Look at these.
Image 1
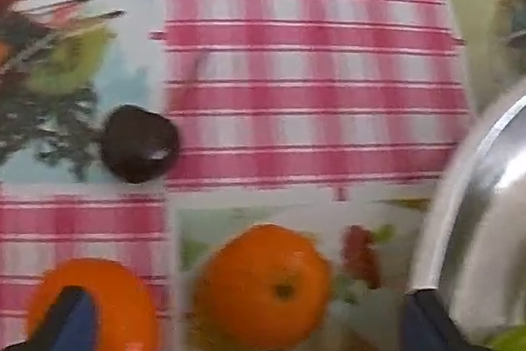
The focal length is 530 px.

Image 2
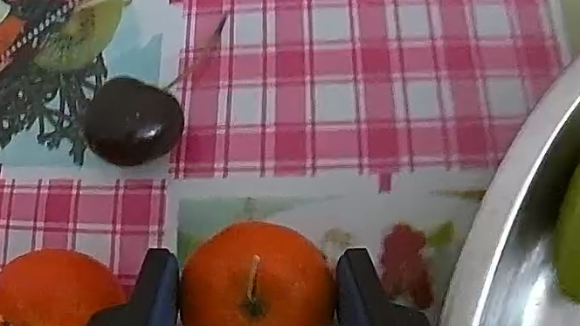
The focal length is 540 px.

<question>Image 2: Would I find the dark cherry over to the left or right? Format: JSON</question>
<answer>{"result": "left"}</answer>
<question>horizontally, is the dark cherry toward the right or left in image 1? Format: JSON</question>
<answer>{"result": "left"}</answer>
